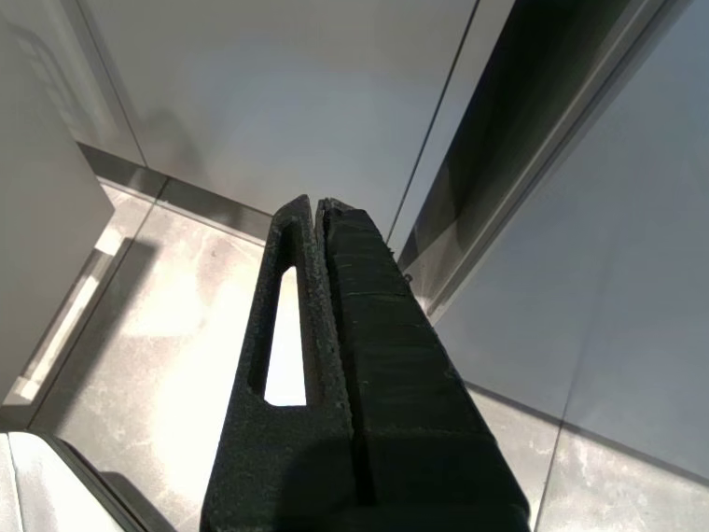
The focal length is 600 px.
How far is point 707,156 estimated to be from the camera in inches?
11.62

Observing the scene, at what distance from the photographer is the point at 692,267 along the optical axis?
0.37 meters

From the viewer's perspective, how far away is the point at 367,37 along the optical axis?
0.39m

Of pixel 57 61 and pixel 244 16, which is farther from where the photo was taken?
pixel 57 61

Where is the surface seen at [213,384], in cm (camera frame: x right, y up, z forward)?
(-18.1, -15.0, 74.9)

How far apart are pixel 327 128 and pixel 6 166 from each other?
0.923ft

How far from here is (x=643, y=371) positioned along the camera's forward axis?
53.0 centimetres

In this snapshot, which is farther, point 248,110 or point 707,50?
point 248,110

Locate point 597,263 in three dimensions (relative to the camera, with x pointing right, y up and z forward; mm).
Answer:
(154, 2, 412)

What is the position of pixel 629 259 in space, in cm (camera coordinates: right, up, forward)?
(16.6, 0.5, 39.2)

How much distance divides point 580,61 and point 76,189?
1.709 ft

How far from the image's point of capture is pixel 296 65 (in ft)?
1.47

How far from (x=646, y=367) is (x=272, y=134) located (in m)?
0.37

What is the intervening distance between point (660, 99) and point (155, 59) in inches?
15.71

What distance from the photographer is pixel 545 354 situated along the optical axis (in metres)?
0.59

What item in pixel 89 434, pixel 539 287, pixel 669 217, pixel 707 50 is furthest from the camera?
pixel 89 434

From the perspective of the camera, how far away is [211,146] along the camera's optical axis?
61.8cm

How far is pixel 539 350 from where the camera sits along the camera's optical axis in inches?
23.11

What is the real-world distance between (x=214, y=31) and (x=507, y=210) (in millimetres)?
253

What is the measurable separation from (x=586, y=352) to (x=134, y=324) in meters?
0.54

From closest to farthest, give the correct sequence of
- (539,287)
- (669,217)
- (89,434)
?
(669,217) < (539,287) < (89,434)

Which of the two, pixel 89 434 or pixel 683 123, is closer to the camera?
pixel 683 123

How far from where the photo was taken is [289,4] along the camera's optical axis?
0.39 m
